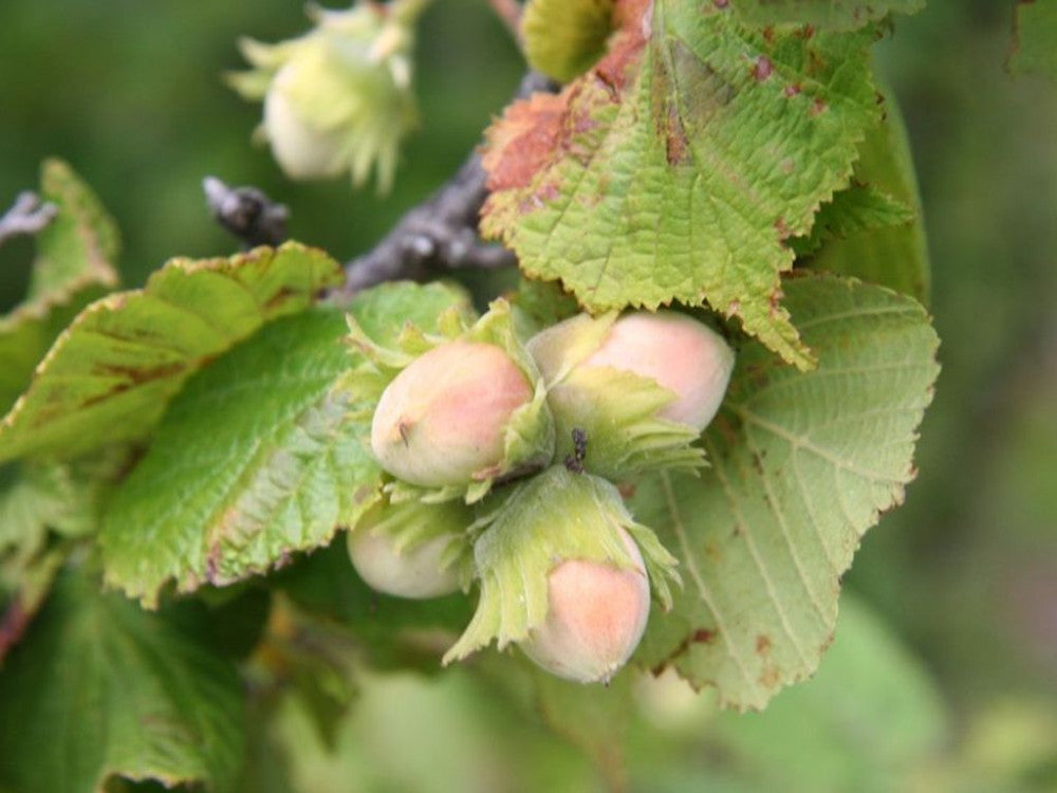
Question: Depth of the pink-tinged nut at (447,413) from the viewer (centimeters)?
Answer: Maybe 20.9cm.

Question: How far into the scene is the spot at (674,157), counting from the camera (centimeters)?
Answer: It's 22.5cm away.

Question: In three-dimensional space, how far apart are the pink-tinged nut at (447,413) and the yellowing leaf at (258,455) (centimeters)?
Answer: About 4.2cm.

Question: Which sits further from the lens, the ripening hazelnut at (652,357) or the branch at (439,226)?
Answer: The branch lies farther out.

Question: distance camera the hazelnut cluster
[centimeters]
Answer: 21.9cm from the camera.

